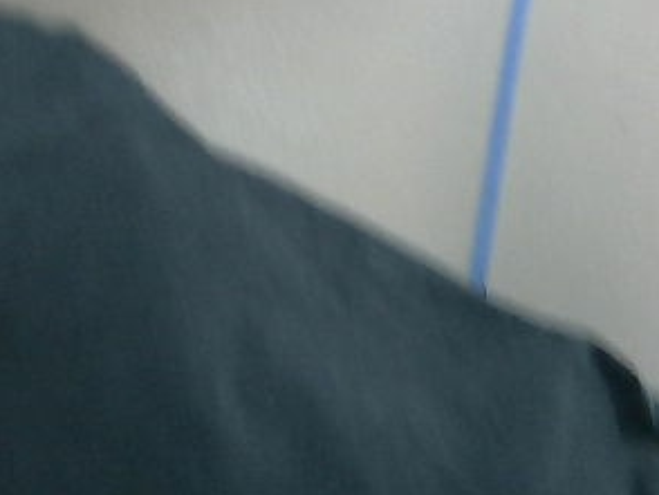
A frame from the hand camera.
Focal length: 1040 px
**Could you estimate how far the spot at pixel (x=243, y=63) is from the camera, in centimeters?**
Looks like 34.1 cm.

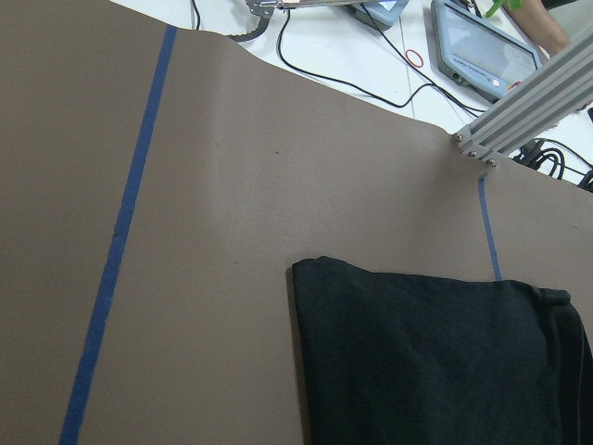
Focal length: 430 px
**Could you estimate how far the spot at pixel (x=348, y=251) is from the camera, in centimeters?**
Looks like 40.8 cm.

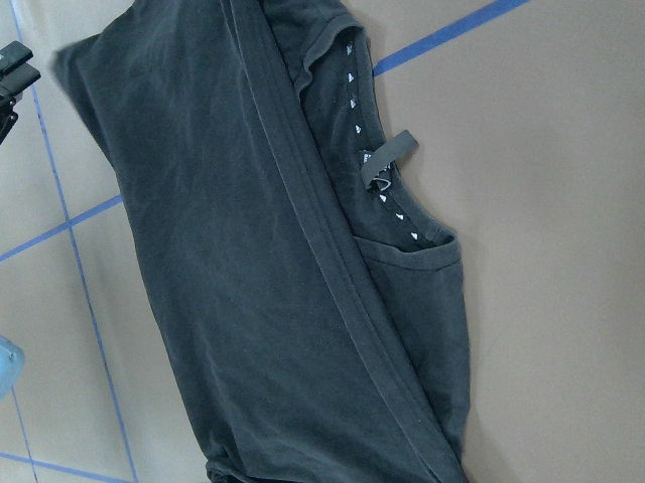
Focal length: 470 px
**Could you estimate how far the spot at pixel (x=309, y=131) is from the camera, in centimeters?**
Looks like 38.9 cm.

